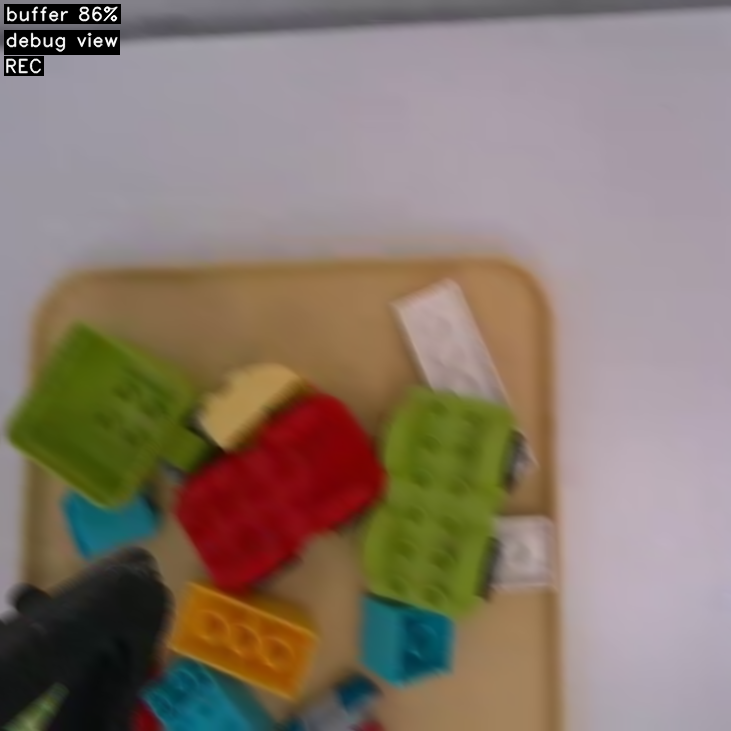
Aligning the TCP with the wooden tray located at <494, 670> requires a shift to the right.
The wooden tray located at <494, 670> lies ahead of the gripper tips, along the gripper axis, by 11.9 cm.
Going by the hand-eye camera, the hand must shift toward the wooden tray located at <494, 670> down.
